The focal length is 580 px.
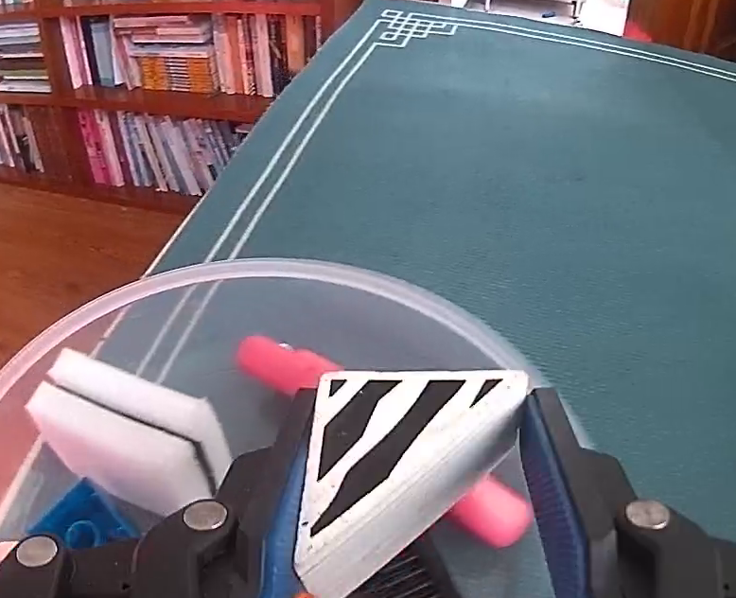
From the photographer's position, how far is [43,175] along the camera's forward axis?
1607 millimetres

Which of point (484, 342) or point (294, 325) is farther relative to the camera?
point (294, 325)

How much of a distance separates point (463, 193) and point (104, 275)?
1.23m

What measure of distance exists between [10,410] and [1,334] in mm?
1241

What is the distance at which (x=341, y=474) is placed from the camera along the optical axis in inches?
3.95

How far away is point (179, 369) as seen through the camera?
0.23 metres

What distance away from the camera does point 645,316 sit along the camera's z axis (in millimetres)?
251

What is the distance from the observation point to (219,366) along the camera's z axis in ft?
0.76

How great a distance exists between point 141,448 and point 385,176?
0.712 ft

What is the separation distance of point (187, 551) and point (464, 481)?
6.0 cm

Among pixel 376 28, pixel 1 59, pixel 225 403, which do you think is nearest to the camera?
pixel 225 403

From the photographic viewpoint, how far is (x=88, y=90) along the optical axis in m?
1.35

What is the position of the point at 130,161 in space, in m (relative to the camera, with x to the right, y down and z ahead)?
(-0.663, -0.366, 1.477)

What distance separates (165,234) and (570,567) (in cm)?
149.0

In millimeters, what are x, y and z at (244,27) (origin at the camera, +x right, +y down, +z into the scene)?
(-280, -581, 1145)

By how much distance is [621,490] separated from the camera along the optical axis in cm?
8.3

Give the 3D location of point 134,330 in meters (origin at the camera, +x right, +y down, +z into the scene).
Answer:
(-0.094, 0.014, 0.221)

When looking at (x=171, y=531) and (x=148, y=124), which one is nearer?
(x=171, y=531)

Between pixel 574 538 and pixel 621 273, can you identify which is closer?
pixel 574 538

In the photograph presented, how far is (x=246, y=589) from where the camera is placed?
7.1 cm

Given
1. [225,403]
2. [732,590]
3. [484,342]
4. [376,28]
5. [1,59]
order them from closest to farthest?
[732,590] < [484,342] < [225,403] < [376,28] < [1,59]

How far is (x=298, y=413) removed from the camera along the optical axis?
0.362ft

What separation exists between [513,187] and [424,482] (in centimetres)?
24.6
